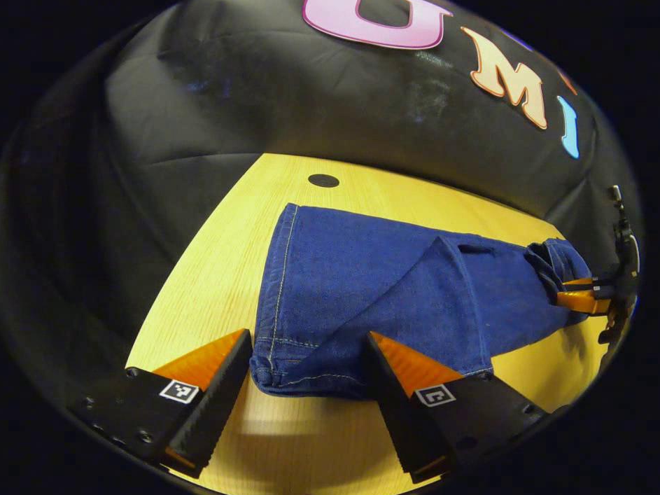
If I drew a straight line from the surface at (446, 102) to the surface at (242, 87), how long would it be? [centimeters] Return JSON.
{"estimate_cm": 41.3}
Can you tell how far the surface at (434, 157) is from the camera? [centimeters] Return JSON.
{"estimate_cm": 43.2}
Given the surface at (383, 302) and the surface at (200, 148), return the one closer to the camera. Return JSON.
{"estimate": "surface at (383, 302)"}
